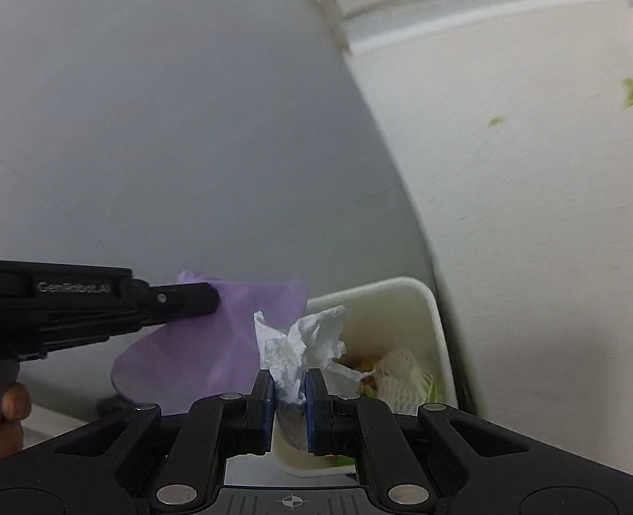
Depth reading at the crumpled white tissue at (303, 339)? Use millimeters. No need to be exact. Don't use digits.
One hundred thirty-nine millimetres
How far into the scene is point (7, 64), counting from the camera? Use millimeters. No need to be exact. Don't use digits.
Two hundred three millimetres
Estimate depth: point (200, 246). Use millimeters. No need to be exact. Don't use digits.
Four hundred one millimetres
